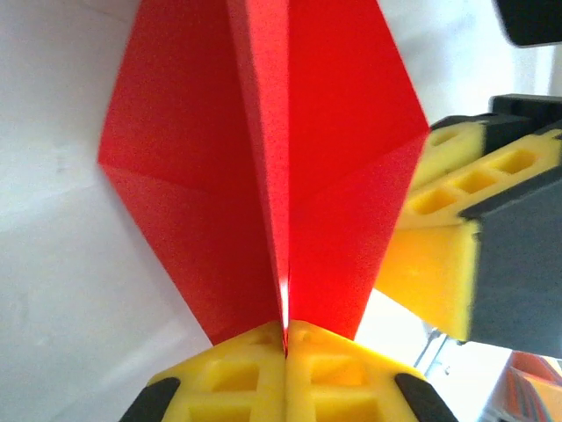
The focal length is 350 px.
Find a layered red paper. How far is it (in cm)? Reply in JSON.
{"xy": [234, 193], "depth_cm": 7.6}
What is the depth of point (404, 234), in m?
0.089
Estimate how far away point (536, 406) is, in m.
0.624
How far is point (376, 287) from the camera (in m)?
0.101
